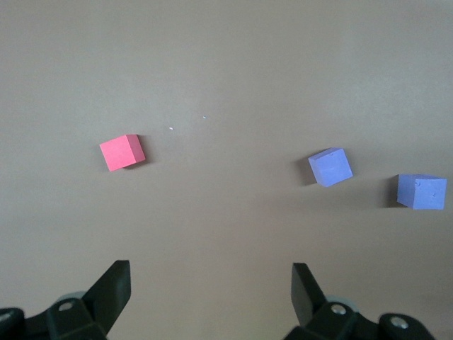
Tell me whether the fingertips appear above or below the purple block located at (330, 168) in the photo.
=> below
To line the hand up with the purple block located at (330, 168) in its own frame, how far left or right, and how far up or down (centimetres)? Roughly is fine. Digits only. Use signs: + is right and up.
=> [21, 4]
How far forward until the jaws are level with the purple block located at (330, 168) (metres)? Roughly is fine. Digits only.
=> 0.38
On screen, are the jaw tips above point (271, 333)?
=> yes
